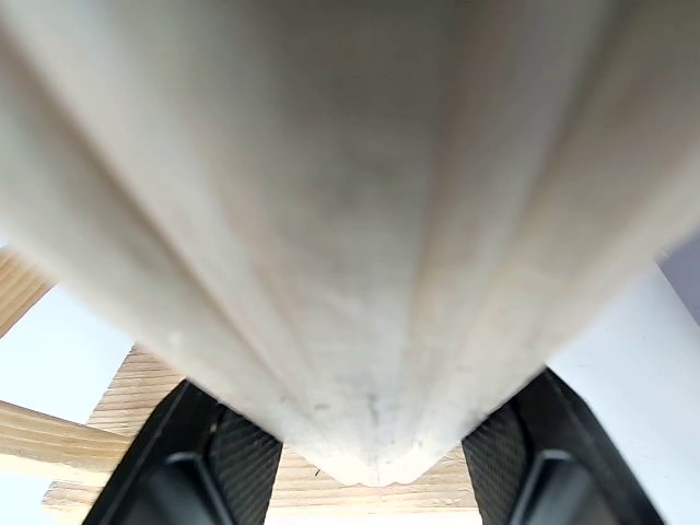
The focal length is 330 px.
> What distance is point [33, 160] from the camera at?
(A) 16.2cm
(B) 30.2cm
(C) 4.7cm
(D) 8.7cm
C
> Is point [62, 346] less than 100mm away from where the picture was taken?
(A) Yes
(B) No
B
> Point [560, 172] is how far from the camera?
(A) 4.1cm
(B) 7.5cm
A
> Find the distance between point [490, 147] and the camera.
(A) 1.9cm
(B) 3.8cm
B
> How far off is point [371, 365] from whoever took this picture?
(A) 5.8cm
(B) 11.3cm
A
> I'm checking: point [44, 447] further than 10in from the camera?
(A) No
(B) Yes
A
